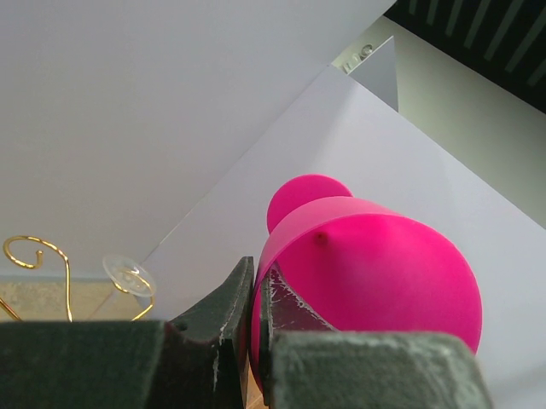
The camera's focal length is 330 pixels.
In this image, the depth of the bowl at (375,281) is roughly 18.0 cm.
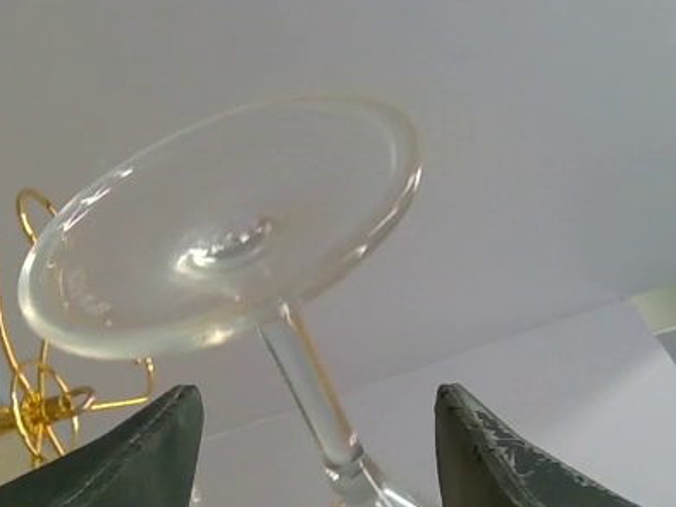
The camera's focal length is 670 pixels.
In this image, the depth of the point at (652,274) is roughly 105.8 cm.
